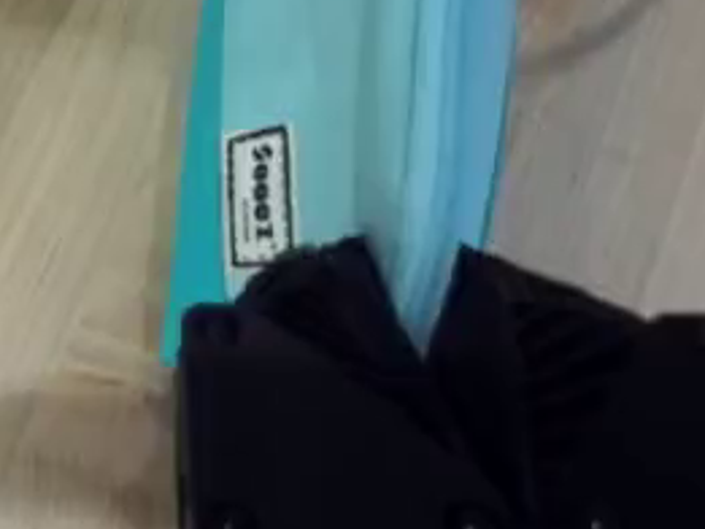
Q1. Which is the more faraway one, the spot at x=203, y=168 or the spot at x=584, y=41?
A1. the spot at x=584, y=41

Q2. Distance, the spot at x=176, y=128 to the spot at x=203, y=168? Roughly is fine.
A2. ~6 cm

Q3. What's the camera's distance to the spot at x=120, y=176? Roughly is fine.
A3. ~27 cm

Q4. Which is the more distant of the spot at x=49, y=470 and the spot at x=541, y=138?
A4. the spot at x=541, y=138

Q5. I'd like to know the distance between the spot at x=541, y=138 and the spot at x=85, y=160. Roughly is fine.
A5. ~13 cm

